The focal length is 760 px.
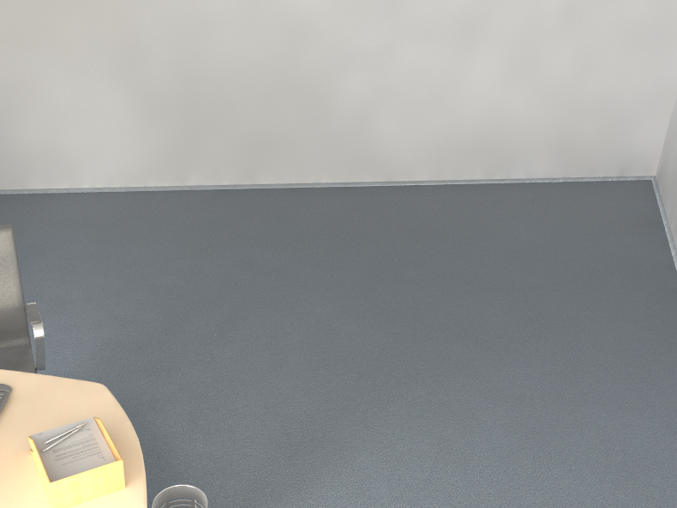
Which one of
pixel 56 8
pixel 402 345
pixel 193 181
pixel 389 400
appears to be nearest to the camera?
pixel 389 400

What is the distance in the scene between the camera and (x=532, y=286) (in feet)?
17.7

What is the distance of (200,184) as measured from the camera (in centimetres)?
666

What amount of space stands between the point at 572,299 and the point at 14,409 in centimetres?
378

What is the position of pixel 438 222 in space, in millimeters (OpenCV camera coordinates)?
(820, -260, 6305)

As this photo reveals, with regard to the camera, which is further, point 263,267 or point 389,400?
point 263,267

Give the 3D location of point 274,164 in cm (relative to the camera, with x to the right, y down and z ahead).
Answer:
(-57, -79, 672)

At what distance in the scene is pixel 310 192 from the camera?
6.74 m

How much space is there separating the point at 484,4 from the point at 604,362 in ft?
11.0

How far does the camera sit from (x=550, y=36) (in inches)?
264

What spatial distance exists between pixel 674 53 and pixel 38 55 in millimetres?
5514

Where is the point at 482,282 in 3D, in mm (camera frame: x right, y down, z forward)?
(1008, 200, 5391)

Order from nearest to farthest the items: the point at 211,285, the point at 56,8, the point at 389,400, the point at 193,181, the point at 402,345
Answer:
the point at 389,400 → the point at 402,345 → the point at 211,285 → the point at 56,8 → the point at 193,181

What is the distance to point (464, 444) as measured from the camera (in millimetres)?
3810

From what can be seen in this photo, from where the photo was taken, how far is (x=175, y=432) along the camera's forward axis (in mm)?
3739

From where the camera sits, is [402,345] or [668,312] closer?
[402,345]

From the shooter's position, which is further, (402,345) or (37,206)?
(37,206)

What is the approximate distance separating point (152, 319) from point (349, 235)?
6.15ft

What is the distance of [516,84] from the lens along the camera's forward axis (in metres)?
6.85

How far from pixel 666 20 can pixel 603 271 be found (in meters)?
2.68

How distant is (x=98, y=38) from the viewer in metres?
5.95

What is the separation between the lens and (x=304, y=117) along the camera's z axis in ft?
21.6

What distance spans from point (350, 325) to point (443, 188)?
2660mm
